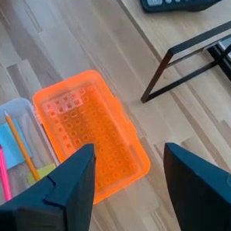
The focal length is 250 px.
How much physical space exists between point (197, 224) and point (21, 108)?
0.417 m

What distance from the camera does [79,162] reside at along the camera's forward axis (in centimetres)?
8.3

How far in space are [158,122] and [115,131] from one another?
0.297ft

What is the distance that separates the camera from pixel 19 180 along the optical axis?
42.1cm

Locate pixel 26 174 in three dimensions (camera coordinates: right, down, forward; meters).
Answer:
(-0.150, 0.100, 0.425)

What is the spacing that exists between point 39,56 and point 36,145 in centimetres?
18.6

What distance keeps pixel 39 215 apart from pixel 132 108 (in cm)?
46.4

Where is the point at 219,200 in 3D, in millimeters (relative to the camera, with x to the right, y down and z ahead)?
(26, 22, 65)

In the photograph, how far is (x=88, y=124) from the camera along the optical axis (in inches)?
18.48

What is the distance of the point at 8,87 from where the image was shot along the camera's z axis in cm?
47.5

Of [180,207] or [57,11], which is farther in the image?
[57,11]

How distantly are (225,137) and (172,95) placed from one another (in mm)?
135

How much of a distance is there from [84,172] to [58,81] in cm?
44.0

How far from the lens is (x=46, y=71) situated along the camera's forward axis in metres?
0.499

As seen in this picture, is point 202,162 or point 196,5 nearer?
point 202,162

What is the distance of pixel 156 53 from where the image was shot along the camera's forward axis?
37.8 cm

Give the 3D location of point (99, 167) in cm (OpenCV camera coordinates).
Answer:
(-2.7, 9.1, 44.3)

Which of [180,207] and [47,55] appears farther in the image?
[47,55]

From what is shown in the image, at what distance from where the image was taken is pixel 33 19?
0.538 metres

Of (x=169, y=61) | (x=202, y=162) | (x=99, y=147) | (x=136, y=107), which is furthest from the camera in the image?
(x=136, y=107)

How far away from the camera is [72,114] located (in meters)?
0.471

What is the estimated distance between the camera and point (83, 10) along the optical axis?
0.563m

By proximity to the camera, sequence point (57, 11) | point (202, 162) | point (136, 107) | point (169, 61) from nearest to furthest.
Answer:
point (202, 162)
point (169, 61)
point (136, 107)
point (57, 11)
